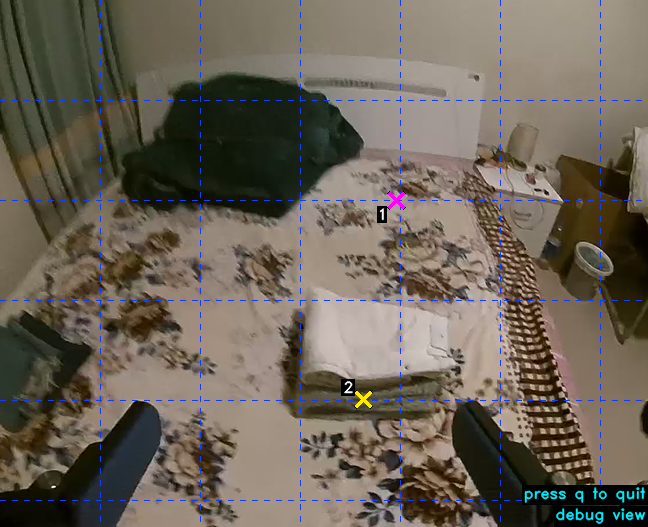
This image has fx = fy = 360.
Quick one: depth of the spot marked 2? Around 23.9 in.
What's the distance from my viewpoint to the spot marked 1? Around 48.8 in.
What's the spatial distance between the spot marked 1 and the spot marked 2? Around 31.9 in.
